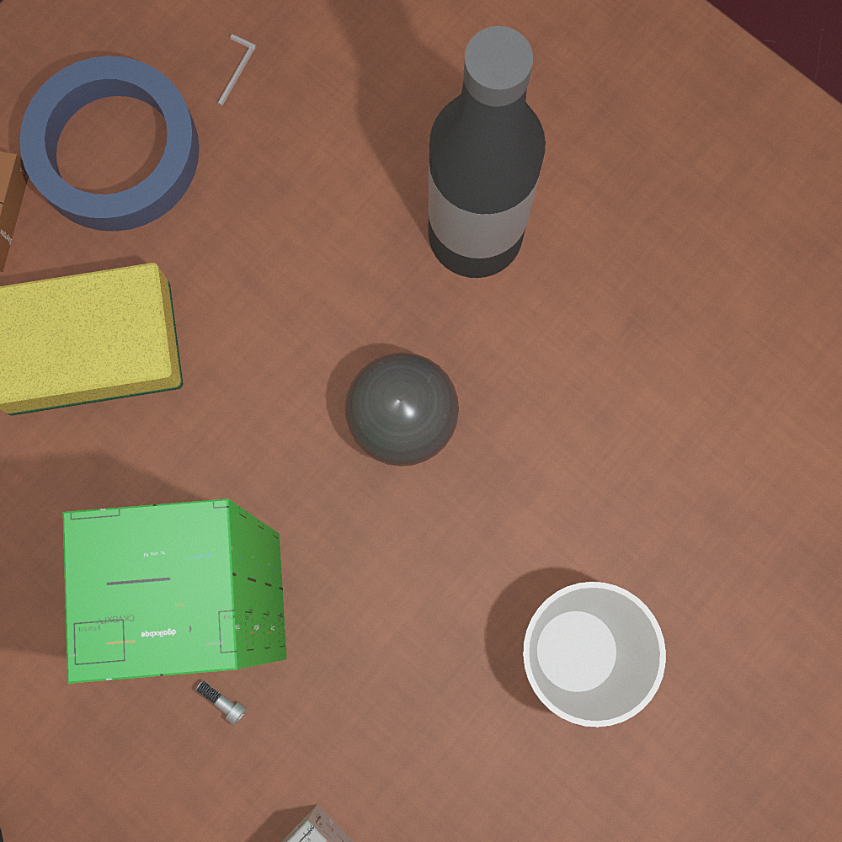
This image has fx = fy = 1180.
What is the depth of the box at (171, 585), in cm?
51.1
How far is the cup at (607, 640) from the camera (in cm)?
62.8
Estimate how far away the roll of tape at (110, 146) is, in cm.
74.2
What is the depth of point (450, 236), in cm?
68.0
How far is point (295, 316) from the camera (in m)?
0.738
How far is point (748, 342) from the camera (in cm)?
73.4
